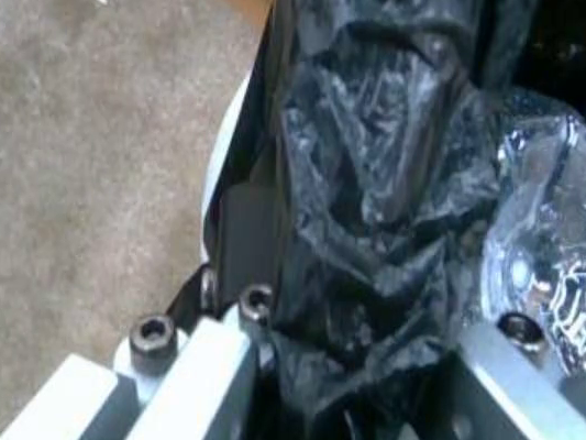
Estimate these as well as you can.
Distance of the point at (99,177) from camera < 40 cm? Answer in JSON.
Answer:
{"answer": false}
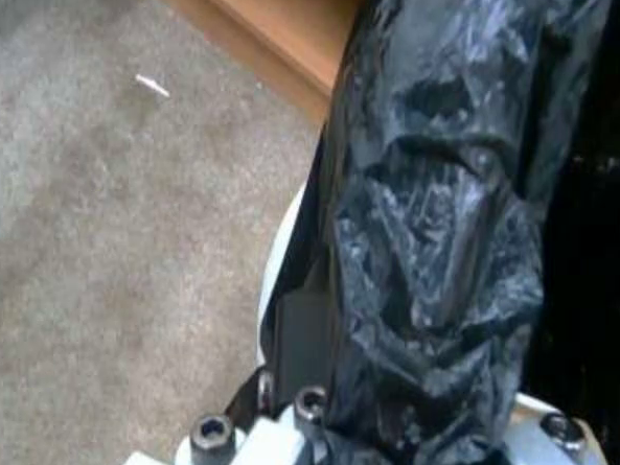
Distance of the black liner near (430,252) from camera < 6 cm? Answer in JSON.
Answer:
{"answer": false}
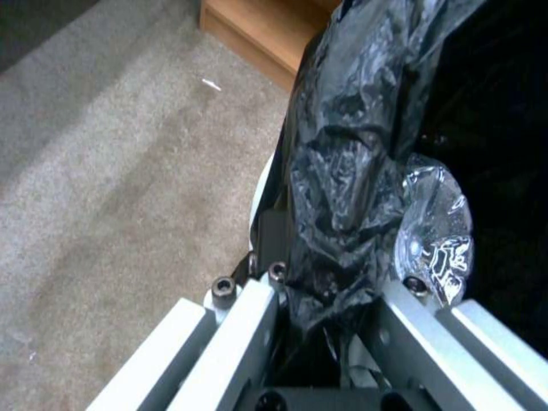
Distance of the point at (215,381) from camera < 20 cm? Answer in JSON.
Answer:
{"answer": true}
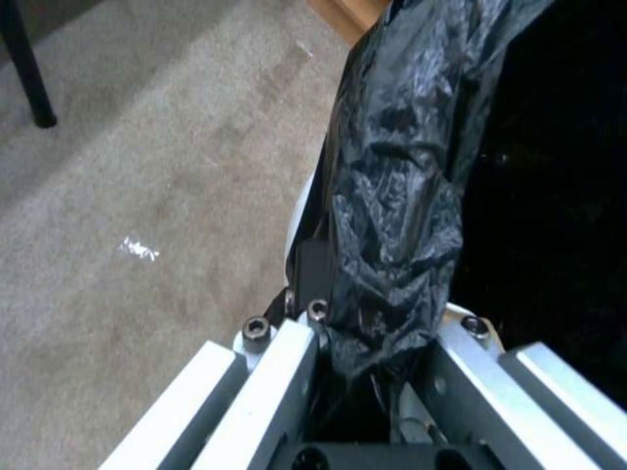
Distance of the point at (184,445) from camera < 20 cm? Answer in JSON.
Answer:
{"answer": true}
